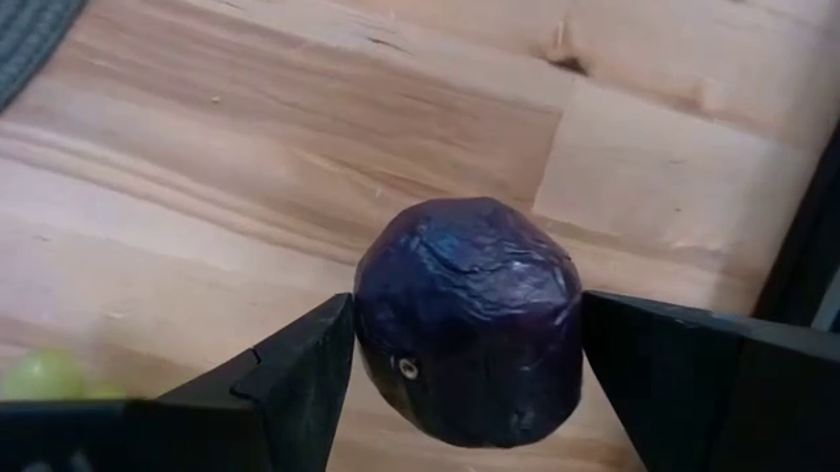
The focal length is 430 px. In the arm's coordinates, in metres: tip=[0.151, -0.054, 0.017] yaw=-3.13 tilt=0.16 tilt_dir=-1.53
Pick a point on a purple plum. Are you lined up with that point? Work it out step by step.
Purple plum: at (469, 321)
Where the gripper would land: (469, 309)
Offset right in the image ≈ -0.002 m
Offset up in the image ≈ 0.005 m, ignoring height (the point only appears below the landing spot because of the viewpoint)
Image right, in the arm's axes = (cos(yaw), sin(yaw)) = (cos(-3.13), sin(-3.13)) = (-1.000, -0.012)
Image up, in the arm's axes = (-sin(yaw), cos(yaw)) = (0.012, -1.000)
Move = offset right · image right + offset up · image up = -0.002 · (-1.000, -0.012) + 0.005 · (0.012, -1.000) = (0.002, -0.005) m
Goal = tip + move = (0.151, -0.054) + (0.002, -0.005) = (0.153, -0.059) m
Length of the move = √(0.002² + (-0.005)²) = 0.005 m
Lined up (within 0.02 m)? 0.005 < 0.02, so yes
